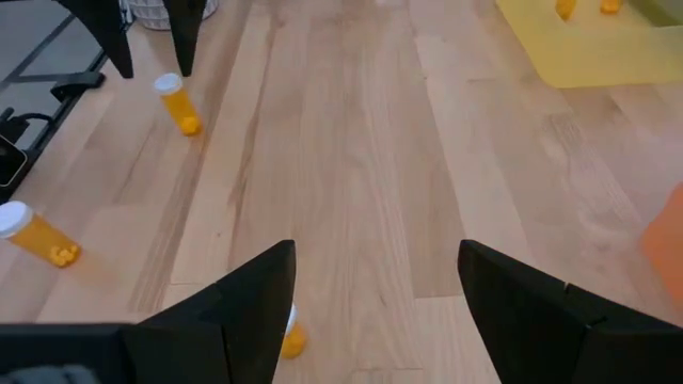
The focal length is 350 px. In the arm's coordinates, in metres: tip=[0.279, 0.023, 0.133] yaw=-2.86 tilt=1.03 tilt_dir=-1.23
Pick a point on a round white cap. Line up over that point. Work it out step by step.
Round white cap: at (15, 211)
Spot straight below the gripper: (379, 361)
Offset right in the picture ≈ -0.248 m
Offset up in the picture ≈ 0.083 m
Picture right, in the arm's axes = (cos(yaw), sin(yaw)) = (cos(-2.86), sin(-2.86)) = (-0.961, -0.278)
Picture up, in the arm's axes = (-sin(yaw), cos(yaw)) = (0.278, -0.961)
Move = offset right · picture right + offset up · picture up = -0.248 · (-0.961, -0.278) + 0.083 · (0.278, -0.961) = (0.261, -0.011) m
Target = tip + move = (0.279, 0.023) + (0.261, -0.011) = (0.540, 0.012) m
Distance to move = √(0.261² + (-0.011)²) = 0.261 m
Lined up before moving (within 0.02 m)? 0.261 ≥ 0.02, so no
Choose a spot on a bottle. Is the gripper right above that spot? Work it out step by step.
Bottle: at (27, 229)
Spot straight below the gripper: (379, 361)
Offset right in the picture ≈ -0.244 m
Offset up in the picture ≈ 0.075 m
Picture right, in the arm's axes = (cos(yaw), sin(yaw)) = (cos(-2.86), sin(-2.86)) = (-0.961, -0.278)
Picture up, in the arm's axes = (-sin(yaw), cos(yaw)) = (0.278, -0.961)
Move = offset right · picture right + offset up · picture up = -0.244 · (-0.961, -0.278) + 0.075 · (0.278, -0.961) = (0.255, -0.004) m
Target = tip + move = (0.279, 0.023) + (0.255, -0.004) = (0.534, 0.019) m
Distance to move = √(0.255² + (-0.004)²) = 0.255 m
Lined up (within 0.02 m)? 0.255 ≥ 0.02, so no
